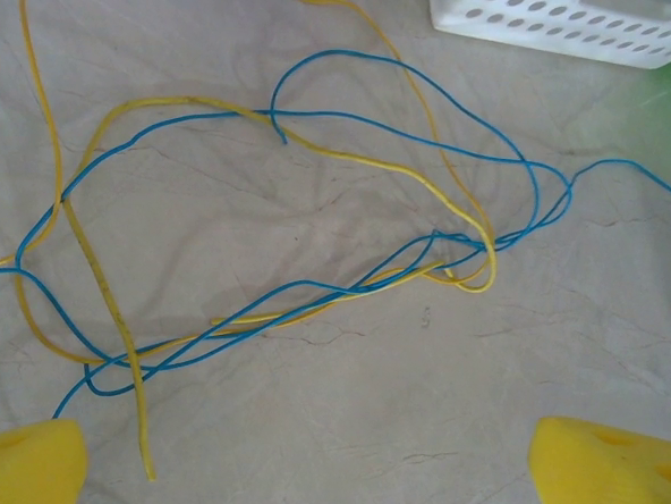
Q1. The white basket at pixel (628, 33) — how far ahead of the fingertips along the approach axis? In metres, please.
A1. I'd say 0.240 m.

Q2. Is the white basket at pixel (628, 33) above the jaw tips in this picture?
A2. Yes.

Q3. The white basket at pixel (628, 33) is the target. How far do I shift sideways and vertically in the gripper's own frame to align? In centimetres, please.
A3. It's 20.0 cm to the right and 8.6 cm up in the gripper's frame.

